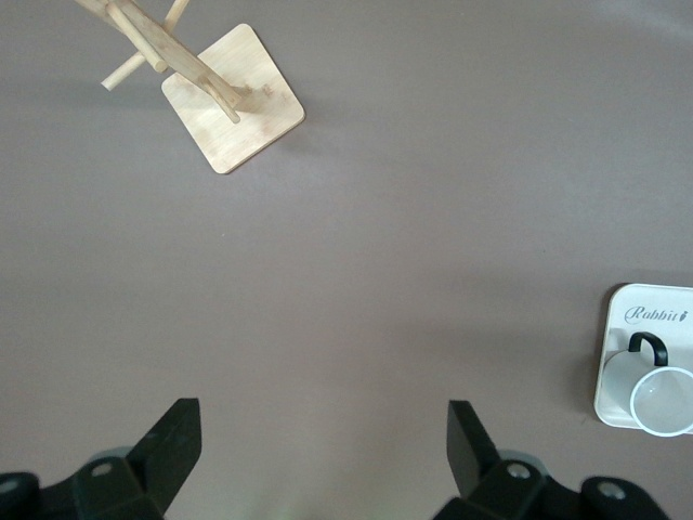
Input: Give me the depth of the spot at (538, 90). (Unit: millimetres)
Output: Around 591 mm.
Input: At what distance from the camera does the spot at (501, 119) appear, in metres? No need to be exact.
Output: About 0.60 m from the camera.
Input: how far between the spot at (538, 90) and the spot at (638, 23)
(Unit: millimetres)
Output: Looks like 154 mm.
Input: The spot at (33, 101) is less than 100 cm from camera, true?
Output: Yes.
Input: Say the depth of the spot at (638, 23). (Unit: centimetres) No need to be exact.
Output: It's roughly 57 cm from the lens.
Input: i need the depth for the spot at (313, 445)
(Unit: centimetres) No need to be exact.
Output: Close to 68 cm.
